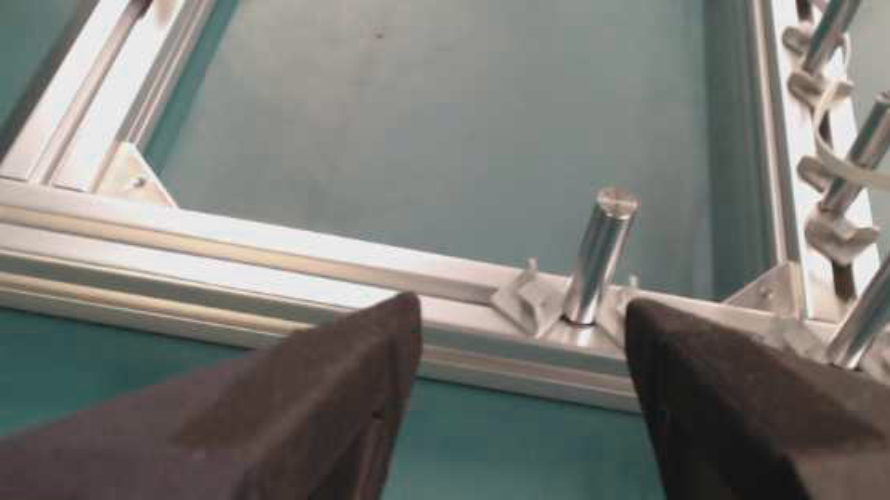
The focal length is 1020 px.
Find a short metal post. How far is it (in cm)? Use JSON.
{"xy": [614, 210], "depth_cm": 29.2}
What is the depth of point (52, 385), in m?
0.315
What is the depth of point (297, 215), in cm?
37.8
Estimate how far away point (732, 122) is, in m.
0.454
